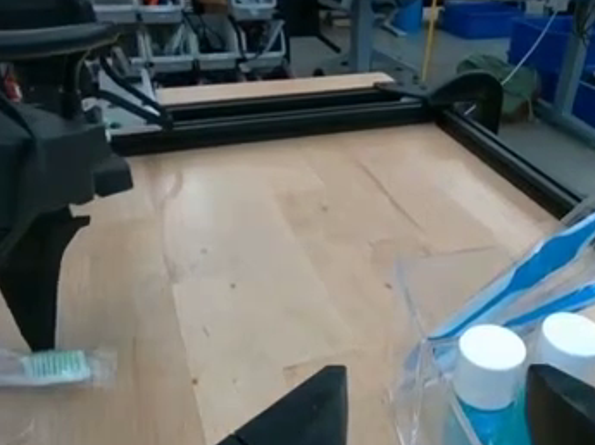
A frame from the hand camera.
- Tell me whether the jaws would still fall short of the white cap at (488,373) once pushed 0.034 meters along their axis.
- Yes.
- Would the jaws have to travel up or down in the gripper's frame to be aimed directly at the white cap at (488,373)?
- Down.
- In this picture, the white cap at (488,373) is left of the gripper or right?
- Right.
